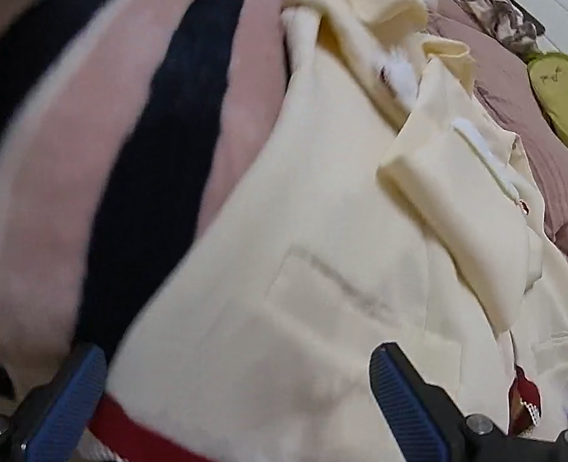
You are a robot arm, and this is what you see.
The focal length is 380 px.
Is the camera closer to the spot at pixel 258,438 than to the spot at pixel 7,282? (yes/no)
No.

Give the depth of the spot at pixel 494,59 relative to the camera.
Depth: 65.3cm.

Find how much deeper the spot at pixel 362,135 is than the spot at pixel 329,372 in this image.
About 7.3cm further away.

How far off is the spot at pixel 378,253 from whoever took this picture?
I'd say 16.9cm.

